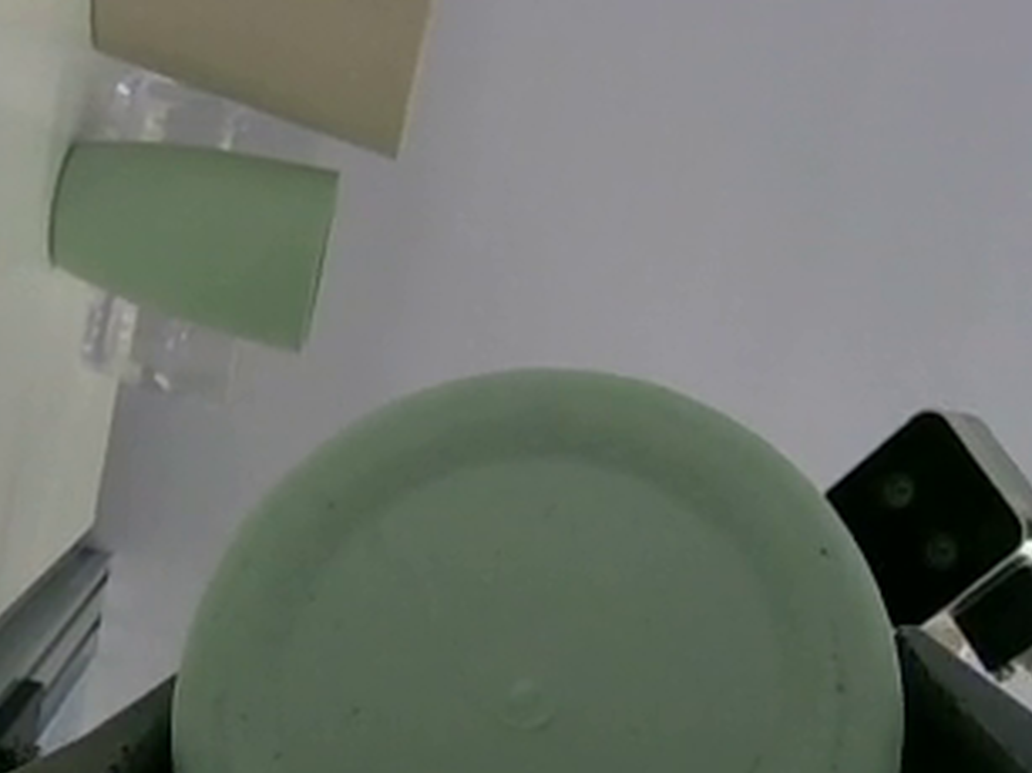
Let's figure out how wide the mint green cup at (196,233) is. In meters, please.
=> It's about 0.067m across.
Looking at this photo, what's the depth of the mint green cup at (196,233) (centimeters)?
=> Looks like 51.8cm.
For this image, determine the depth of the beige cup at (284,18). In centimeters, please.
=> About 51.0cm.
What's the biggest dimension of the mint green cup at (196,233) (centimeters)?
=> I'd put the mint green cup at (196,233) at 10.7cm.
